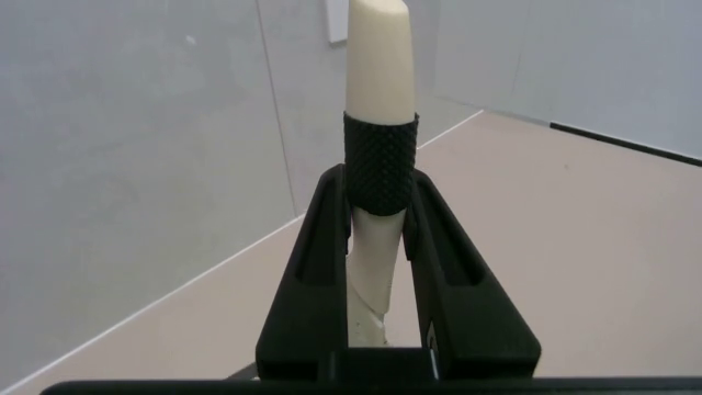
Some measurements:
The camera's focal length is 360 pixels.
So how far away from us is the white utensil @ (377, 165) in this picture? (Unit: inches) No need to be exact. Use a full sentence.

From the viewpoint of this photo, the white utensil @ (377, 165) is 4in away.

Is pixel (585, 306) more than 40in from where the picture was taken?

No

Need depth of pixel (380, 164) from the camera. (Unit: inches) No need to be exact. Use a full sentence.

The depth of pixel (380, 164) is 4in.

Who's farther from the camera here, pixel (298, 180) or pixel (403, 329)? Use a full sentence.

Of the two, pixel (298, 180) and pixel (403, 329), the farther is pixel (298, 180).

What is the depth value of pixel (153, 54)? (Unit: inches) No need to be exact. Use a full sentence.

Seen from the camera, pixel (153, 54) lies at a depth of 14in.

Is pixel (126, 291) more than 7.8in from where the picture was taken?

Yes

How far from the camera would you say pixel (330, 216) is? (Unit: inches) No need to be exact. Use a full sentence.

Seen from the camera, pixel (330, 216) lies at a depth of 4in.

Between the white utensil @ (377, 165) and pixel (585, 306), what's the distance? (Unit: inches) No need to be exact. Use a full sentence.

Going straight from the white utensil @ (377, 165) to pixel (585, 306) covers 19in.

